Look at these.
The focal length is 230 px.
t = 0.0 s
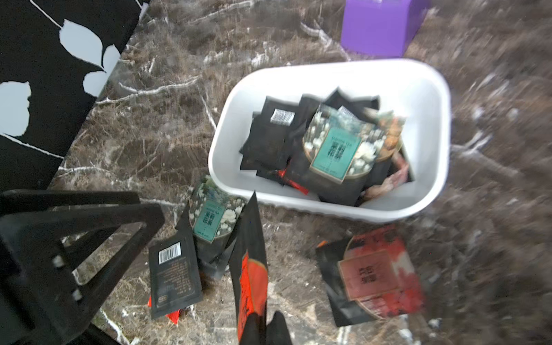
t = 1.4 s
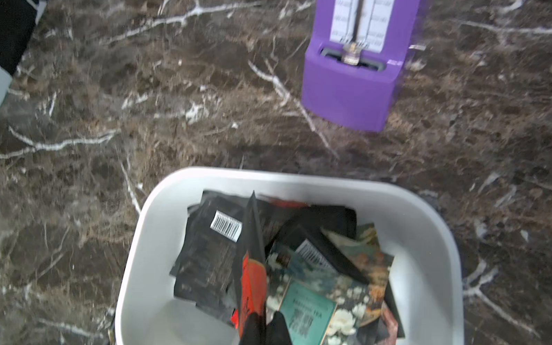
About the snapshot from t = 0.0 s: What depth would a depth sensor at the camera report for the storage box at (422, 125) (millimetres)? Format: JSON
{"answer_mm": 277}
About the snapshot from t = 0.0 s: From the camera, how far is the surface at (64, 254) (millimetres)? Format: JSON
{"answer_mm": 107}
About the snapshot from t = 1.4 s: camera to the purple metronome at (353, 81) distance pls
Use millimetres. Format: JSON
{"answer_mm": 208}
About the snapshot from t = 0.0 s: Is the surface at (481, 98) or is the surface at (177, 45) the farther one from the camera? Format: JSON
{"answer": "surface at (177, 45)"}
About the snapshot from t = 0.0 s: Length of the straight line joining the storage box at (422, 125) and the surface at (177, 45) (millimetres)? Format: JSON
{"answer_mm": 498}
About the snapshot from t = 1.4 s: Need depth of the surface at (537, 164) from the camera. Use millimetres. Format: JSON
{"answer_mm": 218}
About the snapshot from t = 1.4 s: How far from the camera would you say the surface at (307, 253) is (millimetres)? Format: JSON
{"answer_mm": 182}
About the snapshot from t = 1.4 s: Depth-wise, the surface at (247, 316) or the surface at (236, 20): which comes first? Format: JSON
{"answer": "surface at (247, 316)"}
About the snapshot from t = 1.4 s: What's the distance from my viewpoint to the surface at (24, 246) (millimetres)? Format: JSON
{"answer_mm": 294}
